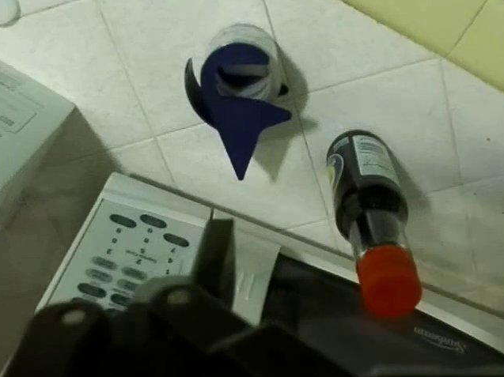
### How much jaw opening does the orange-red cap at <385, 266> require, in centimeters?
3.0 cm

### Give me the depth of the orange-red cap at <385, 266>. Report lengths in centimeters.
30.6 cm

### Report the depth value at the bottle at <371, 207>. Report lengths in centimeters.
35.8 cm

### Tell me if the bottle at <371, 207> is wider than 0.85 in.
yes

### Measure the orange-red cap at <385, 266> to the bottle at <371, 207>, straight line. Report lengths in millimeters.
60 mm

